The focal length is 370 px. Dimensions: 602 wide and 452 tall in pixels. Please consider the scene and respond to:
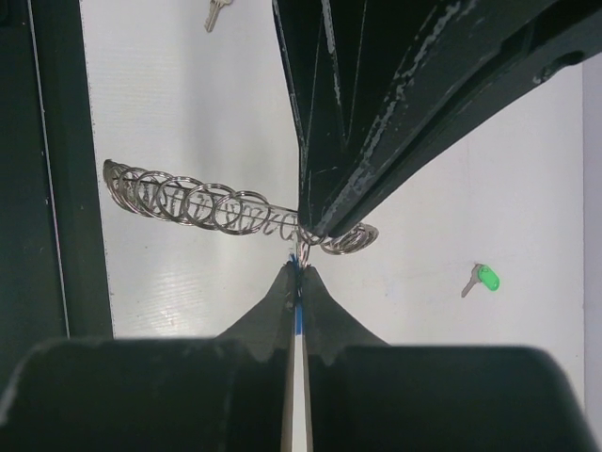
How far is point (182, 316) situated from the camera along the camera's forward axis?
35.7cm

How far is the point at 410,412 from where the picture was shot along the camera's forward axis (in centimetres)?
3.0

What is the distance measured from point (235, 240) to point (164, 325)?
0.348 feet

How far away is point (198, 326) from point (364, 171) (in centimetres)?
30.8

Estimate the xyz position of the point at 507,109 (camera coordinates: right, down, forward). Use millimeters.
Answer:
(292, -172, 518)

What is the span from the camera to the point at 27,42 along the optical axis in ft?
0.972

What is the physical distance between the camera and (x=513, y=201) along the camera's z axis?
0.531m

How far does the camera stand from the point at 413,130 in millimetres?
93

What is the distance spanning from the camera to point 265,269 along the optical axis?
1.271 ft

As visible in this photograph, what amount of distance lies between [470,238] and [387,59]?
46.8 centimetres

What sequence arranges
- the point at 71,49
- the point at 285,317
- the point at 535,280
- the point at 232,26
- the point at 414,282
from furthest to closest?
the point at 535,280, the point at 414,282, the point at 232,26, the point at 71,49, the point at 285,317

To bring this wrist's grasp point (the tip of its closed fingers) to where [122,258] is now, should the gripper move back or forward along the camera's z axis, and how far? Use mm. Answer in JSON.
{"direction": "forward", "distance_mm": 184}

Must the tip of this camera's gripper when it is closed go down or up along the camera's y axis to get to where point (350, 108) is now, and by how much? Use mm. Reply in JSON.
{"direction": "up", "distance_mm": 51}

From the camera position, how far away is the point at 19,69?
0.966 ft

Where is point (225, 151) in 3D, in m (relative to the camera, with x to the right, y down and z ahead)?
(-0.077, -0.079, 0.366)

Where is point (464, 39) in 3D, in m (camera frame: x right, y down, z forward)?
(0.031, -0.037, 0.070)

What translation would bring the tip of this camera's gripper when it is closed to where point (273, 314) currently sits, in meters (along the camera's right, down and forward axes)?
(-0.006, 0.004, -0.055)

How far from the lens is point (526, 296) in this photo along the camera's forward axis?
1.812 ft

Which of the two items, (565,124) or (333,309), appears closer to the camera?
(333,309)

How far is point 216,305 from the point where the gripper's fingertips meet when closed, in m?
0.242

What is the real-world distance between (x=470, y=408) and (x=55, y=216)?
0.362 meters

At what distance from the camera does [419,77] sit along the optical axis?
0.252 ft

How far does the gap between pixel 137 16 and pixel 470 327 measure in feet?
1.762

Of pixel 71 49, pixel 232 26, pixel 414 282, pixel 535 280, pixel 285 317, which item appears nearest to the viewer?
pixel 285 317

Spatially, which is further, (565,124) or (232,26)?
(565,124)

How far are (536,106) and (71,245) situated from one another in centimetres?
62.7

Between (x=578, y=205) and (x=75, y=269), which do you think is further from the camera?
(x=578, y=205)
